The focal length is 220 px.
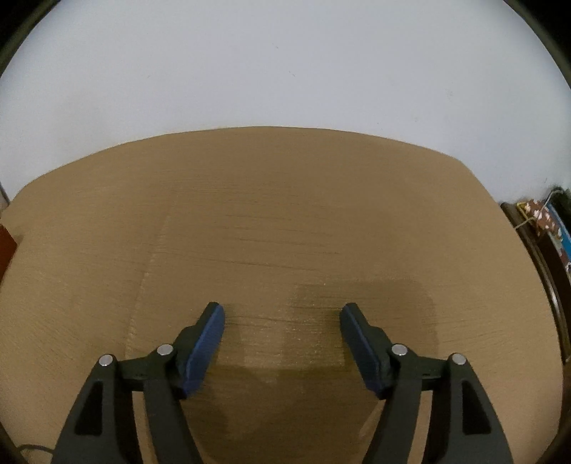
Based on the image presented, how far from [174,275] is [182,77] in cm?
31.1

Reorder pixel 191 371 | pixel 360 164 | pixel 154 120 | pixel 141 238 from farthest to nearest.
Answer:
pixel 154 120, pixel 360 164, pixel 141 238, pixel 191 371

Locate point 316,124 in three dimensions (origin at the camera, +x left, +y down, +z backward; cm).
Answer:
(-5.4, -18.8, -31.9)

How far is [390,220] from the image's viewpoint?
7.26 inches

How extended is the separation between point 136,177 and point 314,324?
0.880 feet

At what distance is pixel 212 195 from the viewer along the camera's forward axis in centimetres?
20.0

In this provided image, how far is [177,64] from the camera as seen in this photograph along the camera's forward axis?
0.755 feet

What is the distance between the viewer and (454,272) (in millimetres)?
149

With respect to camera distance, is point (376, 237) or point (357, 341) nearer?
point (357, 341)

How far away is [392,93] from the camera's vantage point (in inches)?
10.31

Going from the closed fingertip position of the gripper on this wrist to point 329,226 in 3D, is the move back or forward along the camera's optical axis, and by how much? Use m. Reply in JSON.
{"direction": "forward", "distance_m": 0.048}

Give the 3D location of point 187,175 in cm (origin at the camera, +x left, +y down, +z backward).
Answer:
(10.9, -7.4, -22.5)

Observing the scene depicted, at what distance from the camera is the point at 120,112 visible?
0.270 m

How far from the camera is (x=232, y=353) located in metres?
0.112

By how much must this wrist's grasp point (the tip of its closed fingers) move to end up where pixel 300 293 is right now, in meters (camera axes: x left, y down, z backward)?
(-0.010, -0.002, -0.010)

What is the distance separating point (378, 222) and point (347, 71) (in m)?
0.250

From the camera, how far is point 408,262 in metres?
0.156

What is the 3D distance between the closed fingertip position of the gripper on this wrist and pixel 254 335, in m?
0.028

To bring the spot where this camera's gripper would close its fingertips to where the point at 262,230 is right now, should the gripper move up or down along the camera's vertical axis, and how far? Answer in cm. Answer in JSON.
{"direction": "up", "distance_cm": 4.4}

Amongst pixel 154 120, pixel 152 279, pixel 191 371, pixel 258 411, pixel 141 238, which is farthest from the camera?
pixel 154 120

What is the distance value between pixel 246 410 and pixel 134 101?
1.473 feet

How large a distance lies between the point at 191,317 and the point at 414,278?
162mm

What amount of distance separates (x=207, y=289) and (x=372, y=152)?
0.879 feet

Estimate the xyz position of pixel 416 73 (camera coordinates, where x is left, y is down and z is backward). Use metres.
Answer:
(-0.207, -0.260, -0.221)

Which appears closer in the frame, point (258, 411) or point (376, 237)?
point (258, 411)

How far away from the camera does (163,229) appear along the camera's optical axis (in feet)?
0.565

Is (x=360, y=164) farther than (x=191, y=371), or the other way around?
(x=360, y=164)
